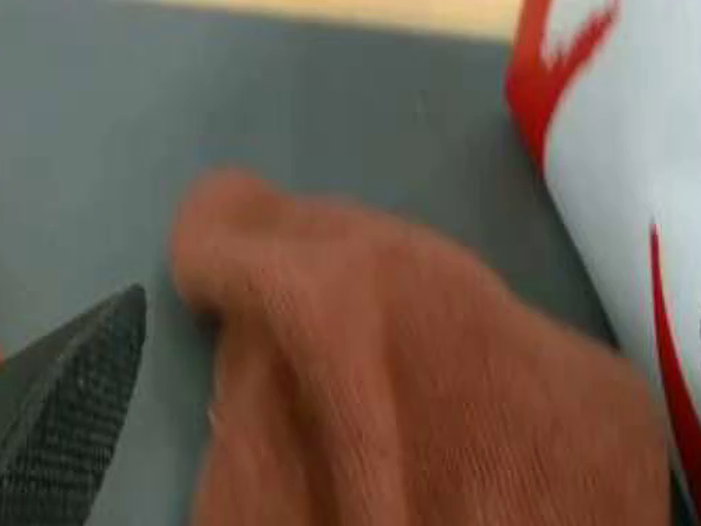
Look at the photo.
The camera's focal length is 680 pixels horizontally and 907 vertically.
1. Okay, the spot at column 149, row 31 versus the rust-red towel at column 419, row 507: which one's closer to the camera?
It's the rust-red towel at column 419, row 507.
